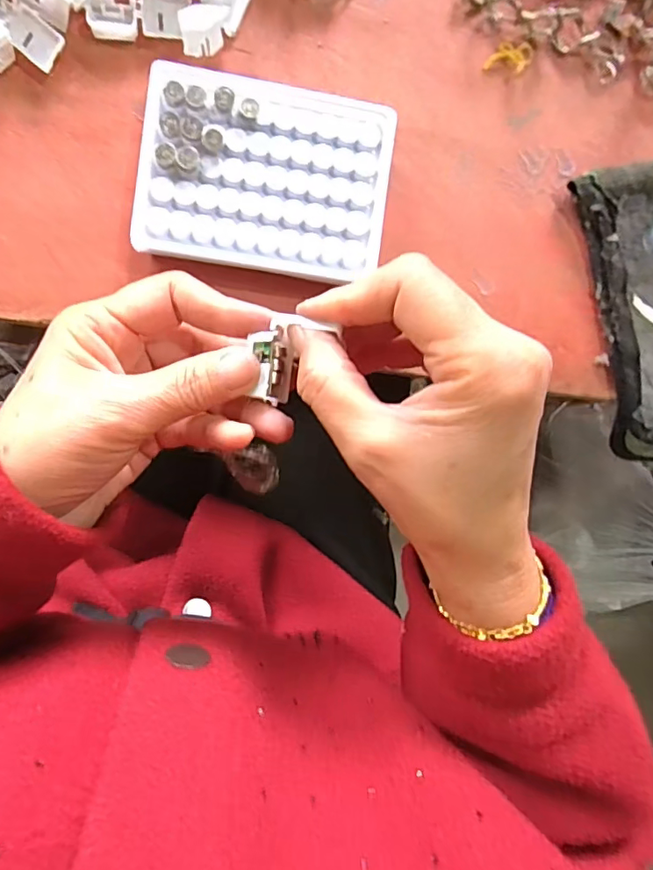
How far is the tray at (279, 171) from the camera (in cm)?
28.2
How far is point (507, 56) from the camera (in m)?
0.30
